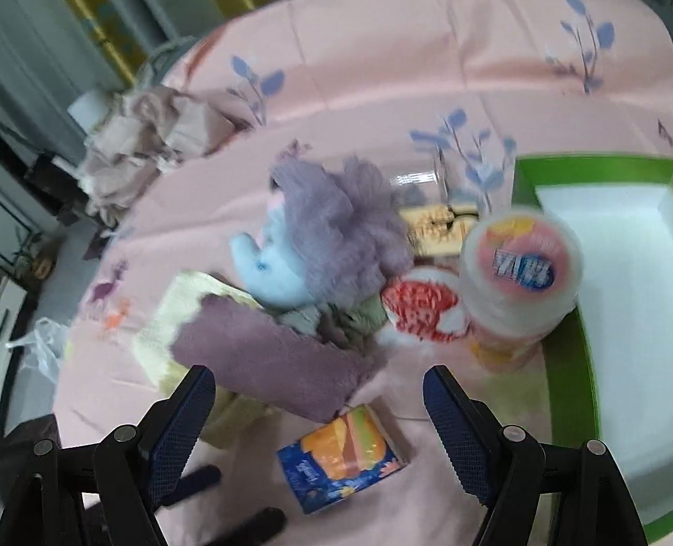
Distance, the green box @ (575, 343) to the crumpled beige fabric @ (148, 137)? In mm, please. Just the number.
669
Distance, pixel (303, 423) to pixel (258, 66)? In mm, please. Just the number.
543
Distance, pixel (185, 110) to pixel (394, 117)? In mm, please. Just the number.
368
